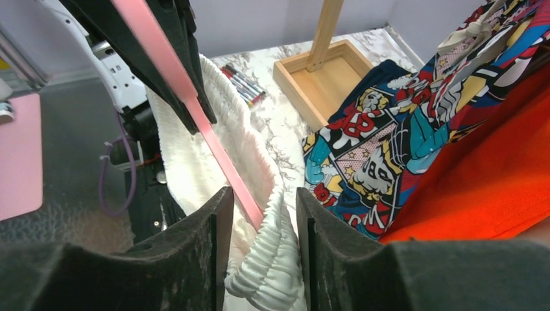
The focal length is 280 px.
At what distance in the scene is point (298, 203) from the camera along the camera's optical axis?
125 mm

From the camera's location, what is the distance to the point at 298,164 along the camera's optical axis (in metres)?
0.639

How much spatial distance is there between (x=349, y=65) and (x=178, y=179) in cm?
72.5

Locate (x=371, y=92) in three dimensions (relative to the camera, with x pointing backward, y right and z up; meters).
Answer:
(-0.675, 0.230, 0.155)

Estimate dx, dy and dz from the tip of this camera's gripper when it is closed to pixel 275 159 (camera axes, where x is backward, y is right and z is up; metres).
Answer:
(-0.491, 0.002, 0.015)

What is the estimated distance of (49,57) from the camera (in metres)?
0.672

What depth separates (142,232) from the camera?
0.537 metres

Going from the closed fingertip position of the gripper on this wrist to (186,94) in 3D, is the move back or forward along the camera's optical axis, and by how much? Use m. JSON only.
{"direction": "forward", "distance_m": 0.025}

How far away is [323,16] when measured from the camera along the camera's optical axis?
2.112ft

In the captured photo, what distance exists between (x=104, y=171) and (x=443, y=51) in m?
0.662

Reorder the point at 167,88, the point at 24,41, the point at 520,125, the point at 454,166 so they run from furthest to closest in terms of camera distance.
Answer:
the point at 24,41
the point at 454,166
the point at 520,125
the point at 167,88

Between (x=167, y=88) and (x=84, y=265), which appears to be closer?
(x=84, y=265)

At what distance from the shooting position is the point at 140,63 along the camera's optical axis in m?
0.169

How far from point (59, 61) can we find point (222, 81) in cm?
72.1

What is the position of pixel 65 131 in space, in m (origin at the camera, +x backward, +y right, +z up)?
(-0.634, -0.482, 0.059)

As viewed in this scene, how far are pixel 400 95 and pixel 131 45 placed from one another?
548 millimetres

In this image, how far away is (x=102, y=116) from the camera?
661 mm

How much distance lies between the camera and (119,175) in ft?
1.940

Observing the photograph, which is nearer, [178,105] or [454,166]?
[178,105]

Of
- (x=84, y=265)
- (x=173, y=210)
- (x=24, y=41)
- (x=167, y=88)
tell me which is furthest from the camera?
(x=24, y=41)

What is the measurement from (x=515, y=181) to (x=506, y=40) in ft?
0.426

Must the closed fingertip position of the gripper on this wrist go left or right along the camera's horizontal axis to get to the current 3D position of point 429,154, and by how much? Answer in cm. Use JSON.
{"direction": "right", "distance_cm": 17.1}

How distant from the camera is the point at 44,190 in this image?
56.3cm

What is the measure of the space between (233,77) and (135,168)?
334mm

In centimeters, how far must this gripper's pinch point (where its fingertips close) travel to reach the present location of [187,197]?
6.7

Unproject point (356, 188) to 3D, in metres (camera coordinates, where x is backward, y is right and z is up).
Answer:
(-0.456, 0.130, -0.051)
